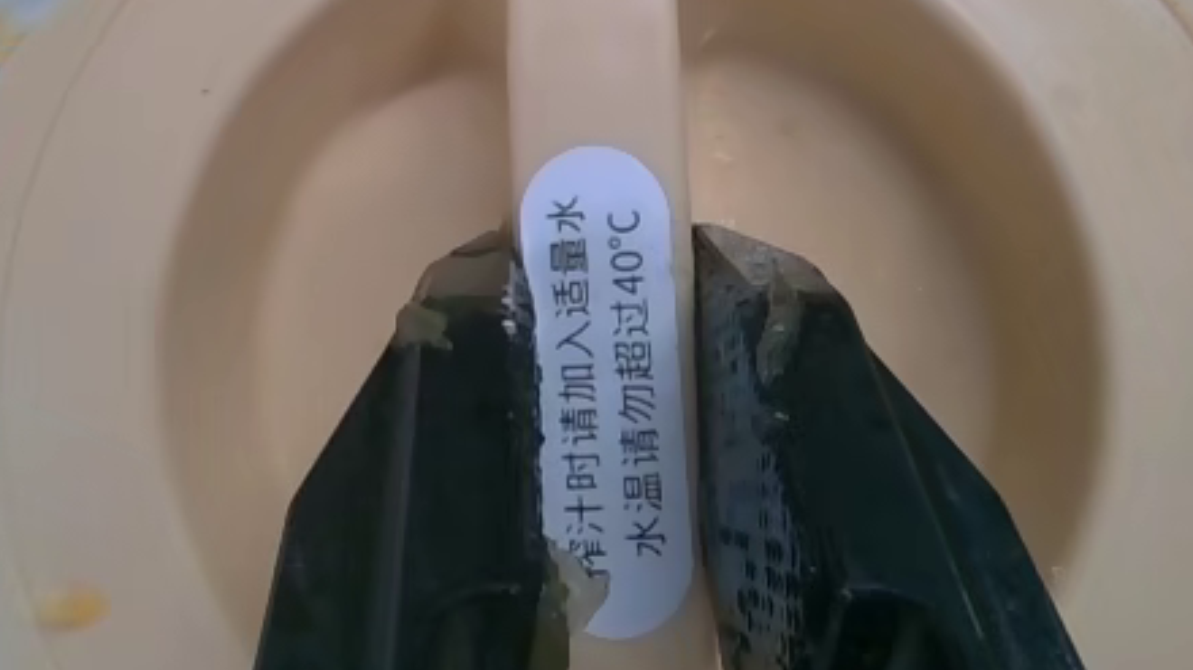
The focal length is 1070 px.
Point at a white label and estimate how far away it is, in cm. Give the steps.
Position in the image: (597, 381)
Edges: (590, 147), (624, 636)
Apparent size = √((624 - 590)² + (636 - 147)²) = 490 px
Physical size ≈ 4.2 cm
Depth = focal length × physical size / apparent size = 1070 × 4.2 / 490 = 9.2 cm
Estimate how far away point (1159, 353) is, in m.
0.093
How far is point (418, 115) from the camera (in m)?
0.120
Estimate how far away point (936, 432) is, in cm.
6.9
